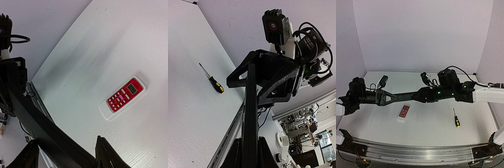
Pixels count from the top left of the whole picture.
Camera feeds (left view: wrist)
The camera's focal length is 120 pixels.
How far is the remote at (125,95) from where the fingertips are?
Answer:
0.239 m
